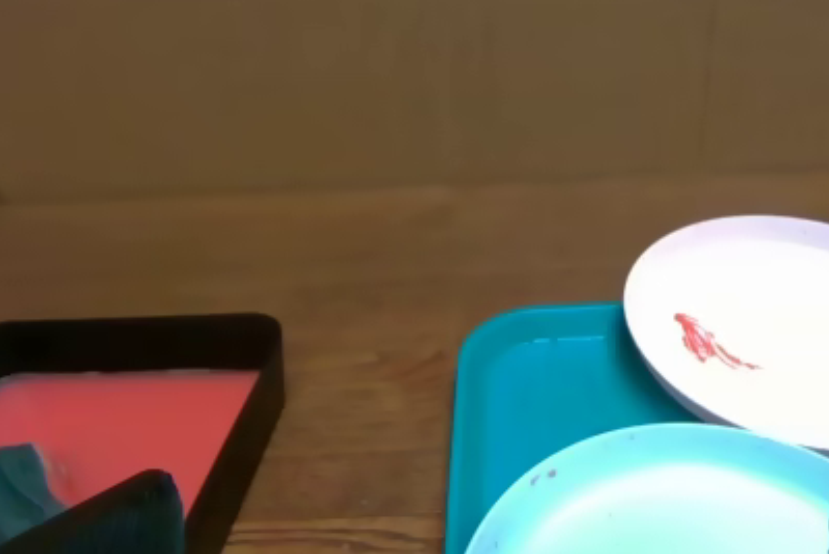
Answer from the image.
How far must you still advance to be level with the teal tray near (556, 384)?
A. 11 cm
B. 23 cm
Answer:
B
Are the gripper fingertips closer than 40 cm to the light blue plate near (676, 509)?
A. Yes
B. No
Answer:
A
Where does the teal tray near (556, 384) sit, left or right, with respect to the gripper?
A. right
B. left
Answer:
A
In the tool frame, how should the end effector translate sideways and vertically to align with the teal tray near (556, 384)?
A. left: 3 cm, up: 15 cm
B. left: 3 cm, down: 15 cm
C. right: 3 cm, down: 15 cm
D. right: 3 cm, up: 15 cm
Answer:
C
